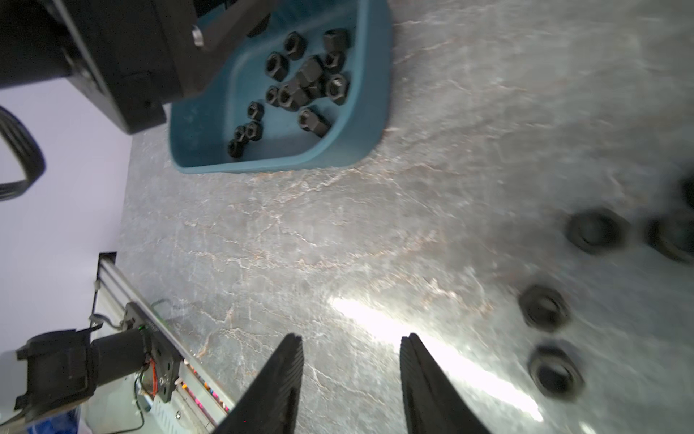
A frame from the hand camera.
the black nut at (596,229) position wrt fingertips: 12.4 cm right; 2.6 cm up; 4.4 cm forward
